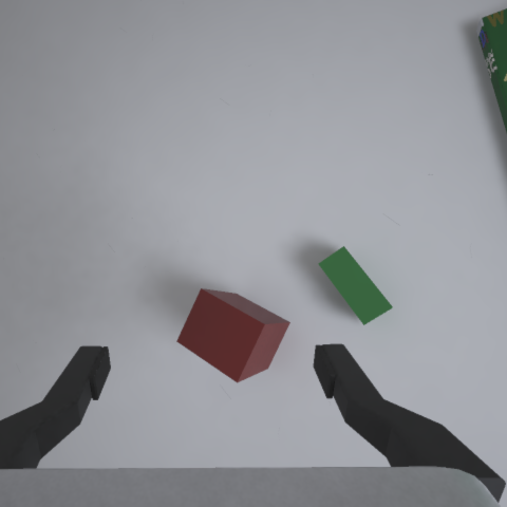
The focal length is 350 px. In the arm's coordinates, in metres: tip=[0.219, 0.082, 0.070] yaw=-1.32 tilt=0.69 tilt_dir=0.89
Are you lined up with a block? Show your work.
Block: at (232, 334)
Spot straight below the gripper: (303, 334)
Error right in the image ≈ -0.031 m
Error up in the image ≈ 0.003 m
Image right, in the arm's axes = (cos(yaw), sin(yaw)) = (cos(-1.32), sin(-1.32)) = (0.248, -0.969)
Image up, in the arm's axes = (-sin(yaw), cos(yaw)) = (0.969, 0.248)
Move = error right · image right + error up · image up = -0.031 · (0.248, -0.969) + 0.003 · (0.969, 0.248) = (-0.005, 0.031) m
New position = tip + move = (0.219, 0.082) + (-0.005, 0.031) = (0.214, 0.113) m
Length of the move = √((-0.005)² + 0.031²) = 0.031 m
Lined up (within 0.02 m)? 0.031 ≥ 0.02, so no
